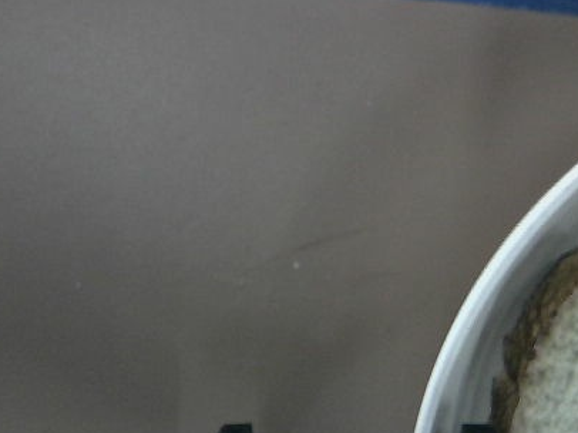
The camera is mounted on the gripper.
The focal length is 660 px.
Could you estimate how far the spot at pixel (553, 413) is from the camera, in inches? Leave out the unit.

5.8

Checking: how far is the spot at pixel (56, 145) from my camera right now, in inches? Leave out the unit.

5.9

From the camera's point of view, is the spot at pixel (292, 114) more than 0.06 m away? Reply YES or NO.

YES

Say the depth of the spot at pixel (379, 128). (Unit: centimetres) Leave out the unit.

15.0

